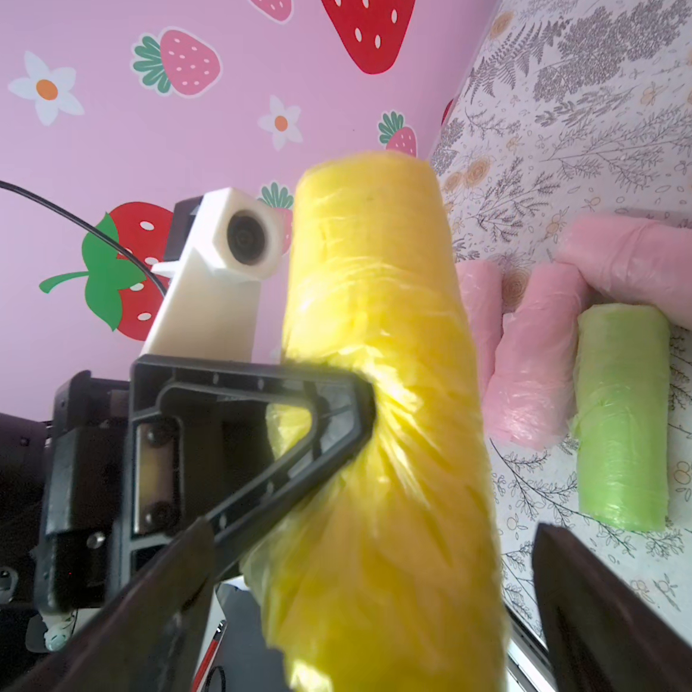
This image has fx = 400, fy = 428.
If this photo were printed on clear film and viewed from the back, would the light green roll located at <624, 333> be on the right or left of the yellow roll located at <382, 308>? left
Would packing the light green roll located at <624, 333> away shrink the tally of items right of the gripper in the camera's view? yes
